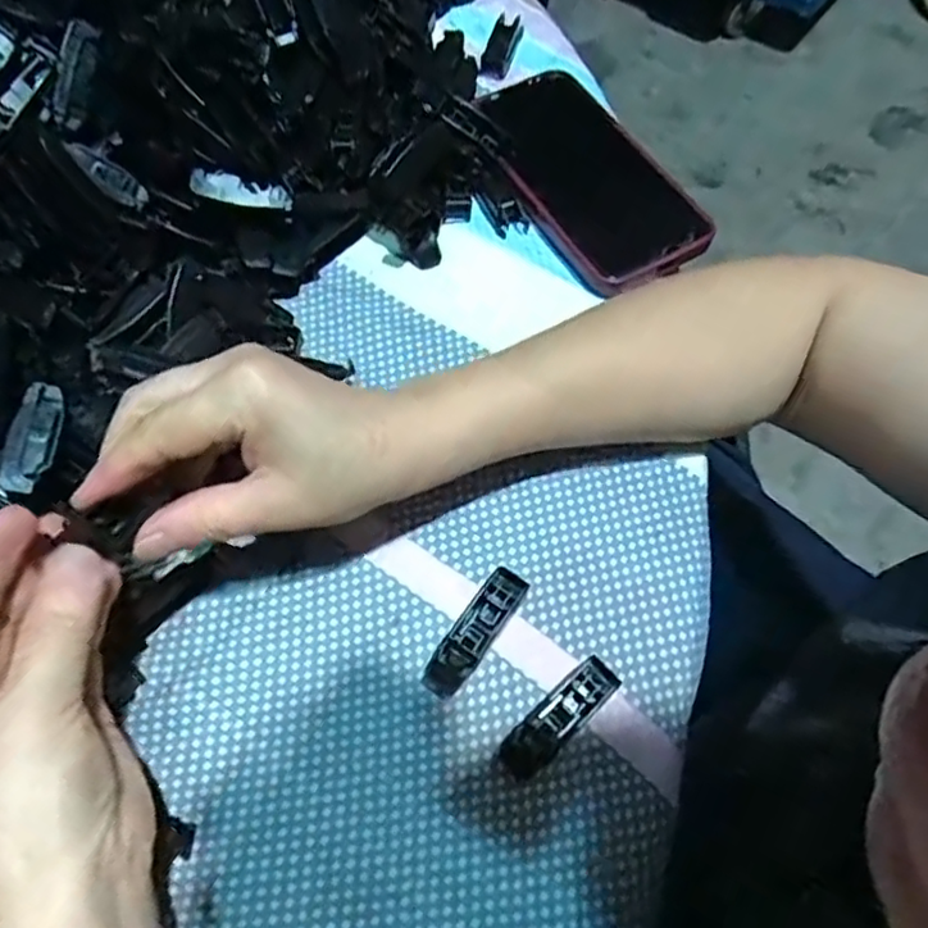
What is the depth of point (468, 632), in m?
0.307
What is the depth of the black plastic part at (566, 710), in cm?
29.8
